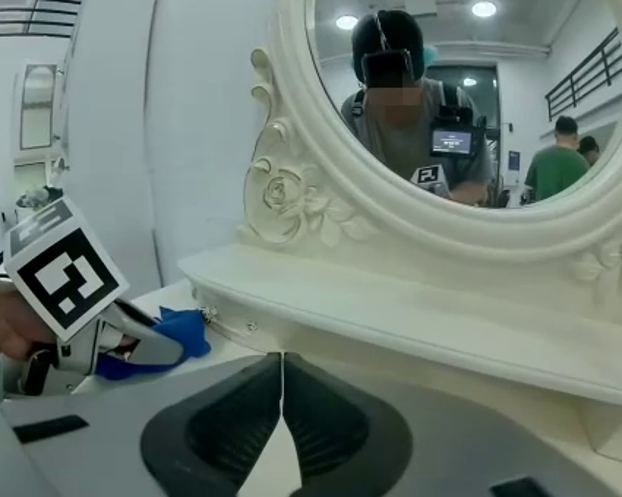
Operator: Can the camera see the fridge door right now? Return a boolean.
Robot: false
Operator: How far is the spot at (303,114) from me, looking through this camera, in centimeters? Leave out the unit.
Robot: 26.0
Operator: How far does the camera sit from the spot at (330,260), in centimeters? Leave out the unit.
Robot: 31.2
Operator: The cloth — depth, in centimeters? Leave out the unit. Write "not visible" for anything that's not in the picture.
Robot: 22.9
